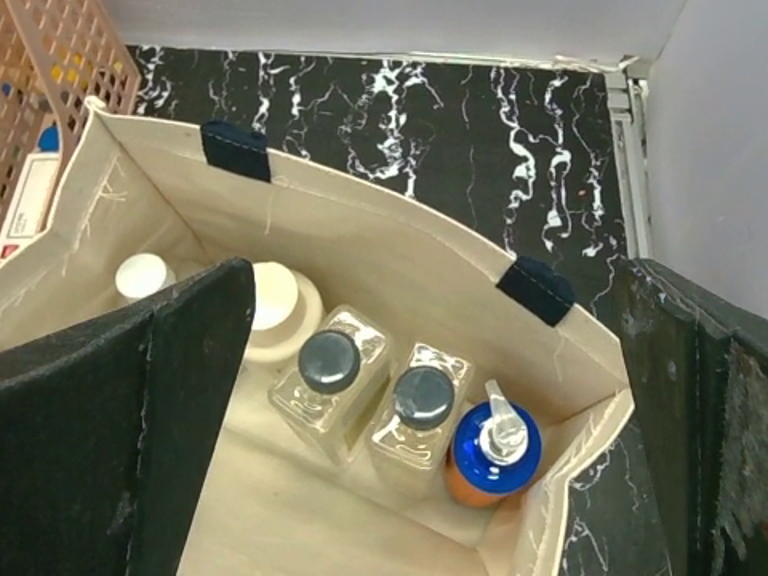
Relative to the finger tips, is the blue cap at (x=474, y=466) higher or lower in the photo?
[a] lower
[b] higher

a

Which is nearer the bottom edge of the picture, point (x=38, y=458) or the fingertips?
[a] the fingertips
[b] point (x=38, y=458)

b

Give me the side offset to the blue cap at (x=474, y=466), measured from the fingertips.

Right by 1.1 centimeters

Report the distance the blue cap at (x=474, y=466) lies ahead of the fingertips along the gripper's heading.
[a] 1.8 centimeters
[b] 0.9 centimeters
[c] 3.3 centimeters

c

